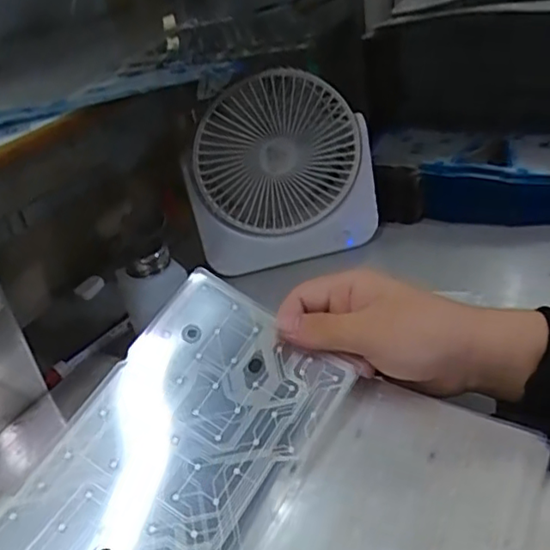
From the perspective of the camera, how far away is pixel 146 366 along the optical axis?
357 millimetres

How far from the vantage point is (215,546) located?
0.304 metres

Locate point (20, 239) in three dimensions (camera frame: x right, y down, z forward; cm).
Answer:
(-29.1, -4.1, 68.5)

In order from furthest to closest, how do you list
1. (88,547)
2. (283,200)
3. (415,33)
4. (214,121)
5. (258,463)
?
1. (415,33)
2. (283,200)
3. (214,121)
4. (258,463)
5. (88,547)

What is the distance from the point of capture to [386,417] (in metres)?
0.360

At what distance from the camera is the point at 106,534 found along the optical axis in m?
0.303

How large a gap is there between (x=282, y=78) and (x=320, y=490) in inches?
14.45

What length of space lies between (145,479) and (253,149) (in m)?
0.350

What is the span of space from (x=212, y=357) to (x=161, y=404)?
40 mm

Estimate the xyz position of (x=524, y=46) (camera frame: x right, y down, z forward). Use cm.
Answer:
(30.4, -27.8, 72.2)

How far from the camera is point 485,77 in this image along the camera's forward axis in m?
0.800

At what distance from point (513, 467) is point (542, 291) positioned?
0.285 m

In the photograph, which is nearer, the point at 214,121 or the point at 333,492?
the point at 333,492

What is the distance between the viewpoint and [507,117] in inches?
30.68

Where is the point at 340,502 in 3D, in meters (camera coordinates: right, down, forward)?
(0.035, 0.120, 0.319)

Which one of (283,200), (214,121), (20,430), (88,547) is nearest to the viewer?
(88,547)

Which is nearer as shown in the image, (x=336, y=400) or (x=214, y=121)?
(x=336, y=400)

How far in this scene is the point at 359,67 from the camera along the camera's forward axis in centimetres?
72.4

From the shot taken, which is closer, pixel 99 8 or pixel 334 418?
pixel 334 418

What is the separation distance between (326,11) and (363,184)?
0.202 metres

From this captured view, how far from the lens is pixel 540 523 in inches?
11.91

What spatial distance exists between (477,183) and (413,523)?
1.454ft

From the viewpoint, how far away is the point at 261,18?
516 mm
